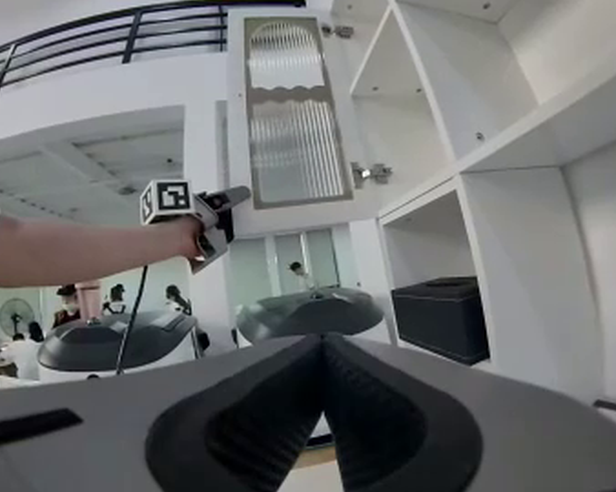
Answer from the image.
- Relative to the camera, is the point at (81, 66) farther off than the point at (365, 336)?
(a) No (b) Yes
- (b)
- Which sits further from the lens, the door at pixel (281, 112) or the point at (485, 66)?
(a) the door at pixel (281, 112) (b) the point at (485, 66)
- (a)
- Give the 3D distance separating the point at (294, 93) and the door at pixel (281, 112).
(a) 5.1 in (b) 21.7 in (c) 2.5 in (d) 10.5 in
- (c)
